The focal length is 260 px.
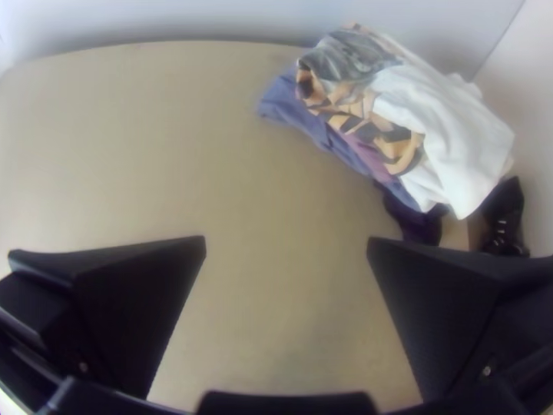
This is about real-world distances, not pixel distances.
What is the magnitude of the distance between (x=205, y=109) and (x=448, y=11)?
60.7 centimetres

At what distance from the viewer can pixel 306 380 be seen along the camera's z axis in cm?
26.3

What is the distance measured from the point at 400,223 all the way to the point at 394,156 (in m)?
0.119

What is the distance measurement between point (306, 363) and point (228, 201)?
219 millimetres

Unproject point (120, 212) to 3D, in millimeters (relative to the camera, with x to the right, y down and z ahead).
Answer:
(-209, 12, 310)

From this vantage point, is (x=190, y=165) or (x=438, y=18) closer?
(x=190, y=165)

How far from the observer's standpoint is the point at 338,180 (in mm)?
340

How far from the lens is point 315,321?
0.286m

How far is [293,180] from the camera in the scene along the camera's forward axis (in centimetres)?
33.6

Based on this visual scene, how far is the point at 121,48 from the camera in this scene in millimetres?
403

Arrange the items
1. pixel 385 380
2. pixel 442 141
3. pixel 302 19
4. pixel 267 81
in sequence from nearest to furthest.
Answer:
pixel 442 141 < pixel 385 380 < pixel 267 81 < pixel 302 19

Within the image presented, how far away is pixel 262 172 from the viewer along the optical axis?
13.29 inches

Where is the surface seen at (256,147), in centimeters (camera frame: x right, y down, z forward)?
(-2.7, -8.0, 34.8)

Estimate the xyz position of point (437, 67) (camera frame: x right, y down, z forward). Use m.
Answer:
(0.467, -0.394, 0.580)

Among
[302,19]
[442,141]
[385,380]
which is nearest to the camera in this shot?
[442,141]

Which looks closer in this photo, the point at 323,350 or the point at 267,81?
the point at 323,350

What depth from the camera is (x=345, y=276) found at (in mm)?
303

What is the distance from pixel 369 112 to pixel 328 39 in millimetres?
129

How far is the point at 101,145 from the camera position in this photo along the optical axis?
0.337 m

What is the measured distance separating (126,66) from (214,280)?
1.365 feet

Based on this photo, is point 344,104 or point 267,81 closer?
point 344,104

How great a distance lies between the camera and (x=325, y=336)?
28.1 cm

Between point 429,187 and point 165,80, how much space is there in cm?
41.9
